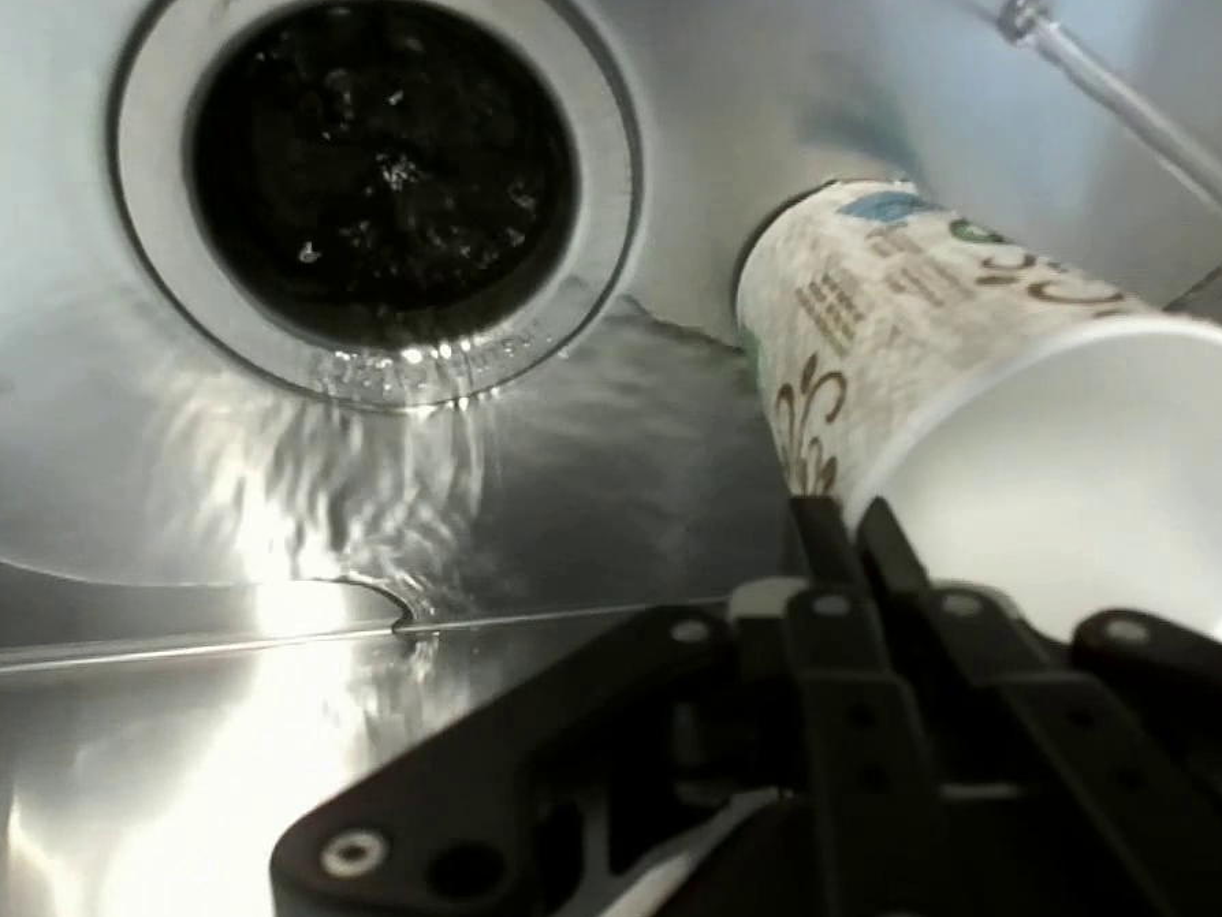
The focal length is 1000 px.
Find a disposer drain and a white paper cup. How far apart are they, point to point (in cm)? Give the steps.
Disposer drain: pixel (375, 138), depth ≈ 23.8 cm
White paper cup: pixel (1079, 432), depth ≈ 19.3 cm
Difference in the image plane ≈ 16.4 cm
Depth difference = 23.8 - 19.3 = 4.5 cm
Total distance = √(difference in the image plane² + depth difference²) = √(16.4² + 4.5²) = 17.0 cm
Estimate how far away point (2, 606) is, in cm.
28.2
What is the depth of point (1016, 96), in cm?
24.8
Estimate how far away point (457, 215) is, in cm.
25.3
